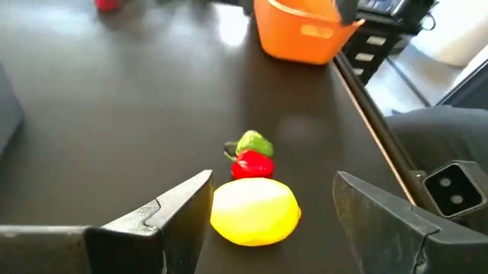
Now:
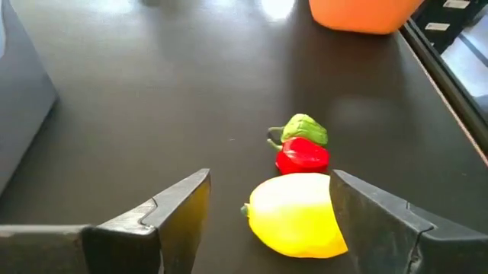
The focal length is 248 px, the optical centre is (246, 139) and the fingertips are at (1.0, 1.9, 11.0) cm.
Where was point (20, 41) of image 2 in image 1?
out of view
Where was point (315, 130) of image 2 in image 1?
[263, 144]
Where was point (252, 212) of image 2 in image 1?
[213, 210]
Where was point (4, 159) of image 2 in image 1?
out of view
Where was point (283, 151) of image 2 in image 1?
[237, 161]
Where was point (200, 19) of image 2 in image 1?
[162, 46]
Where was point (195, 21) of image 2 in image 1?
[157, 48]
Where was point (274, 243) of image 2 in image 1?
[229, 234]
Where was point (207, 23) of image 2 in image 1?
[168, 50]
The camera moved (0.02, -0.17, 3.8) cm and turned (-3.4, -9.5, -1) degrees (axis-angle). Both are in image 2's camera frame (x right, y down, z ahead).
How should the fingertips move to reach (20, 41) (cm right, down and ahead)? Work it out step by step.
Match in image 1: out of view, so can't triangulate
Depth ≈ 16.8 cm
Right of the camera ≈ -15.5 cm
Down from the camera ≈ -6.8 cm
From the fingertips = (right, down, depth) − fingertips = (-15.5, -6.8, 16.8) − (1.0, 1.9, 11.0) = (-16.5, -8.7, 5.8) cm
Between the fingers? no
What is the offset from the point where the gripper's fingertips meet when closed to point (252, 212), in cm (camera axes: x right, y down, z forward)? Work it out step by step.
Match in image 1: (213, 210)
Lens distortion: small
Without the rotation = (213, 210) rotated by (3.4, 9.5, 1) degrees = (253, 194)
Disparity in y = 194 − 212 = -18 px
Pixels from centre = 194 − 139 = 55 px
Depth = (focal length × move down − pixels from centre × move ahead) / disparity = (248 × (-0.17) − 55 × 3.8) / (-18) = (-42.16 − 209) / (-18) = -251.16 / (-18) = 14.0 cm
Right of the camera = (x − centre x) × depth / focal length = (252 − 246) × 14.0 / 248 = 0.3 cm
Down from the camera = (y − centre y) × depth / focal length = (212 − 139) × 14.0 / 248 = 4.1 cm
From the fingertips = (right, down, depth) − fingertips = (0.3, 4.1, 14.0) − (1.0, 1.9, 11.0) = (-0.7, 2.2, 3.0) cm
Between the fingers? no
